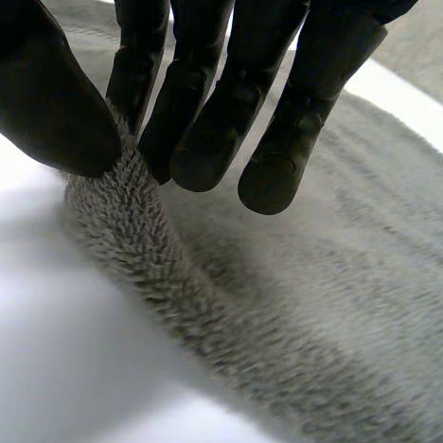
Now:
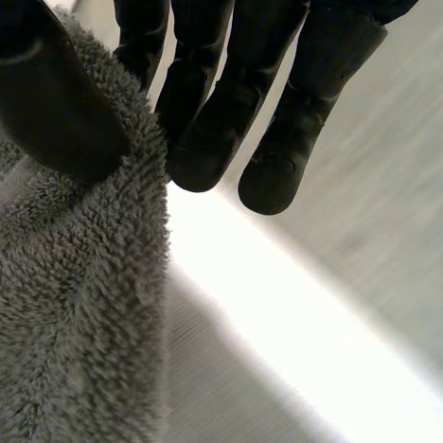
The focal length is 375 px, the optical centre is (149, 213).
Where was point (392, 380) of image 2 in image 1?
out of view
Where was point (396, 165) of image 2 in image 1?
out of view
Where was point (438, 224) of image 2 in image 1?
out of view
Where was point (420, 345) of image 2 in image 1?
out of view
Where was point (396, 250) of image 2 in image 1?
out of view
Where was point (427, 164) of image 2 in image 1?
out of view
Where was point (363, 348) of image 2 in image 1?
out of view
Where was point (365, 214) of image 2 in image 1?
out of view
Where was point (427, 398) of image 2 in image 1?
out of view
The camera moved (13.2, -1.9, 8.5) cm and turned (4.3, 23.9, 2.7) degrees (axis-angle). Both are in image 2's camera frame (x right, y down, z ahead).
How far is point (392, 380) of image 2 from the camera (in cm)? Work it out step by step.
Same point in image 1: out of view, so can't triangulate
Estimated depth ≈ 41.9 cm
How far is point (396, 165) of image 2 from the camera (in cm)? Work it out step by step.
Same point in image 1: out of view, so can't triangulate
Estimated depth ≈ 53.7 cm
